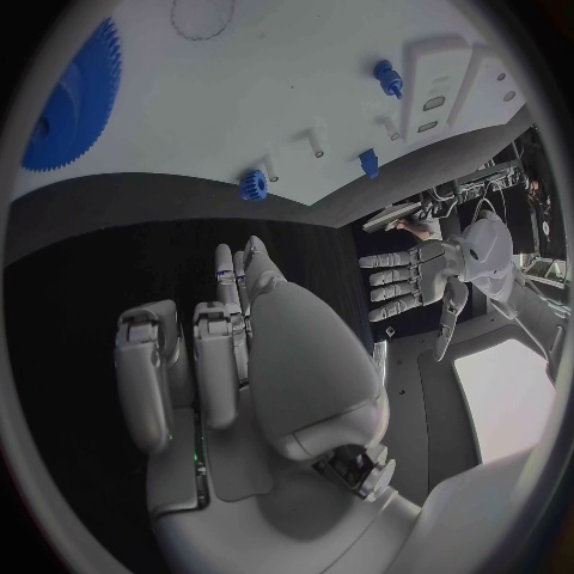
small blue gear (x, y) ... [251, 184]
the surface at [327, 126] camera depth ... 10.4 cm
